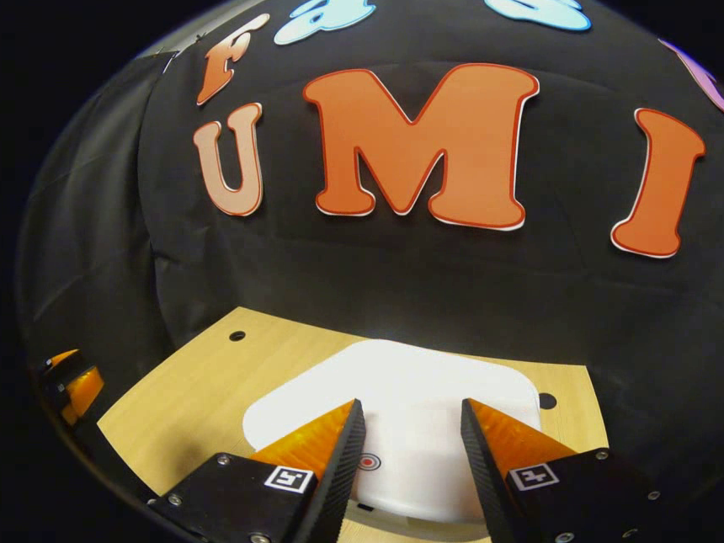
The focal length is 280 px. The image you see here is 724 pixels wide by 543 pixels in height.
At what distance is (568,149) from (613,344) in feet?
1.295

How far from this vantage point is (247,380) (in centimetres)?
52.2

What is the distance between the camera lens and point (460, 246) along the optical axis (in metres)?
0.400

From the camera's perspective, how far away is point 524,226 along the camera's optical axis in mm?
340

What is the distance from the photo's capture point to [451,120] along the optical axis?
1.011 ft

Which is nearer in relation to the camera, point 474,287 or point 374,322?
point 474,287

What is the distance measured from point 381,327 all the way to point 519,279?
29.9 cm

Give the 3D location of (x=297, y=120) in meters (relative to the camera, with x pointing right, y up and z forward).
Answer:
(-0.119, 0.296, 0.403)

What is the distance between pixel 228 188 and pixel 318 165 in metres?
0.268

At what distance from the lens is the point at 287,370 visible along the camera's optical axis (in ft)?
1.757

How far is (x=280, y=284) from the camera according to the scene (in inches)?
25.26

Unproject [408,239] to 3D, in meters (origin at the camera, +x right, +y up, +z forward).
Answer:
(0.073, 0.059, 0.434)

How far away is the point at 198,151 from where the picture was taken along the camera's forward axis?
554 millimetres

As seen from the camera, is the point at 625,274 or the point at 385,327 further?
the point at 385,327

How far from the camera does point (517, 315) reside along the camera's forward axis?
1.346 ft

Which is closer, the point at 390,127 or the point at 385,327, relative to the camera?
the point at 390,127

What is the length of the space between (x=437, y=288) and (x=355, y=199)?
215mm

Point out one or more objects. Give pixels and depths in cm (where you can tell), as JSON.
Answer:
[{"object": "bin", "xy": [546, 401], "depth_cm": 37.4}, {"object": "lid", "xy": [406, 384]}, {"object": "table", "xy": [178, 409], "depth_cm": 41.8}]
